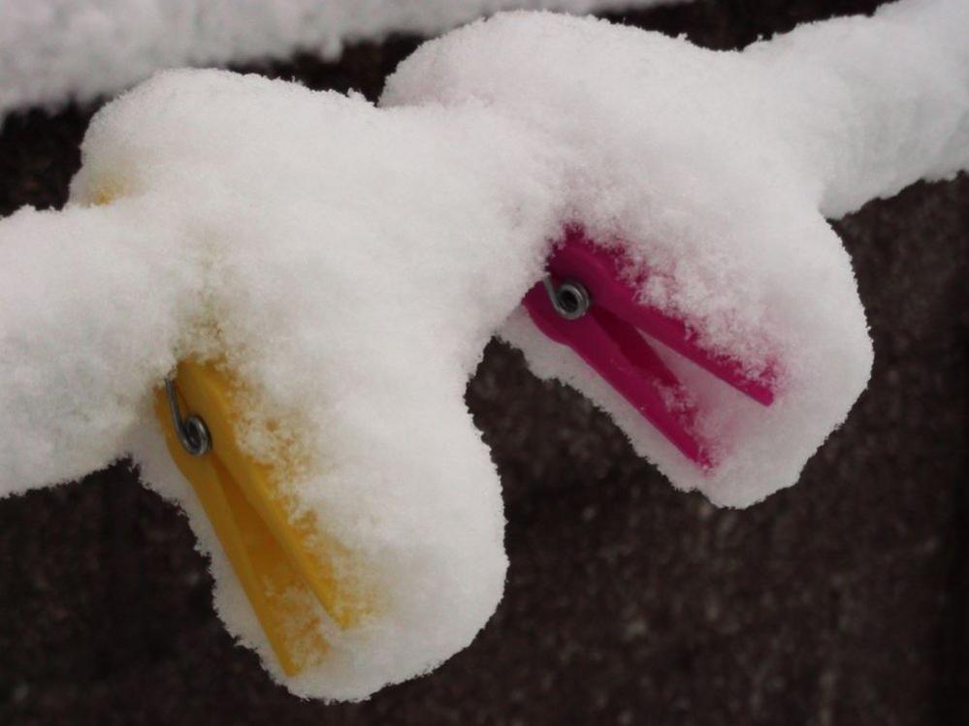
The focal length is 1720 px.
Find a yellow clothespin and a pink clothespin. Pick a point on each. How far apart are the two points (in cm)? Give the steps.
Yellow clothespin: at (257, 521), depth ≈ 23.8 cm
Pink clothespin: at (621, 346), depth ≈ 26.7 cm
Difference across the image ≈ 5.8 cm
Depth difference = 26.7 - 23.8 = 2.9 cm
Straight-line distance = √(difference across the image² + depth difference²) = √(5.8² + 2.9²) = 6.5 cm
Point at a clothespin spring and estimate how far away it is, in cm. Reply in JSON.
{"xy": [187, 426], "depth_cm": 23.7}
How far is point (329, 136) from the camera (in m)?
0.245
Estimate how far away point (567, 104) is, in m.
0.265
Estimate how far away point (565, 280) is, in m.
0.264
